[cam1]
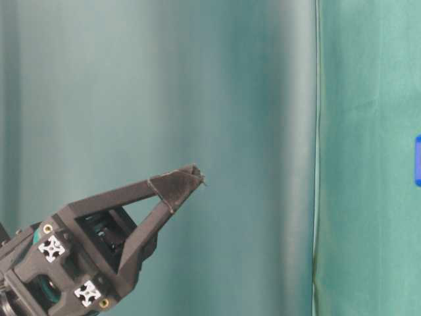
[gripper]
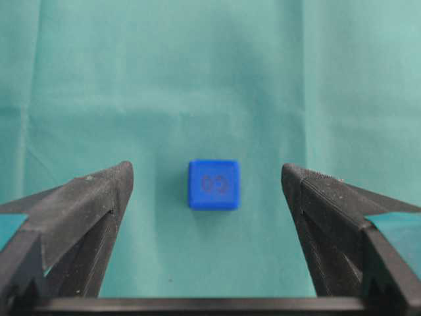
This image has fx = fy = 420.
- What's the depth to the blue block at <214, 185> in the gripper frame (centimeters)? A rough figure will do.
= 32
